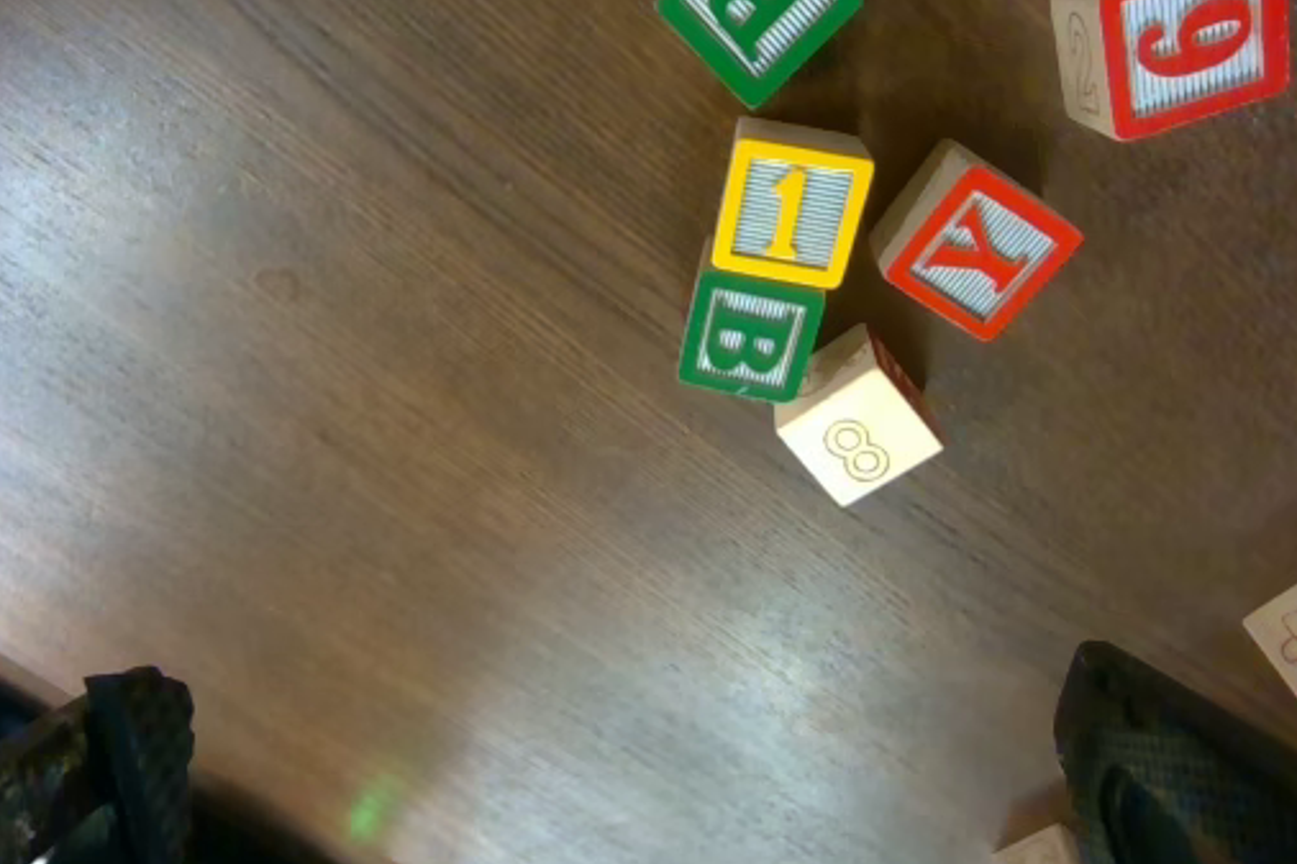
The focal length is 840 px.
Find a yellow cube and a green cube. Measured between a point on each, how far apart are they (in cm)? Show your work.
Yellow cube: at (798, 170), depth ≈ 17.9 cm
Green cube: at (754, 6), depth ≈ 16.5 cm
Offset in the image plane ≈ 3.1 cm
Depth offset = 17.9 - 16.5 = 1.4 cm
Total distance = sqrt(offset in the image plane^2 + depth offset^2) = sqrt(3.1^2 + 1.4^2) = 3.4 cm
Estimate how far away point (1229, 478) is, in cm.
22.7
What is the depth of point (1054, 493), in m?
0.239
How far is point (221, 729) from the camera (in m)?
0.357
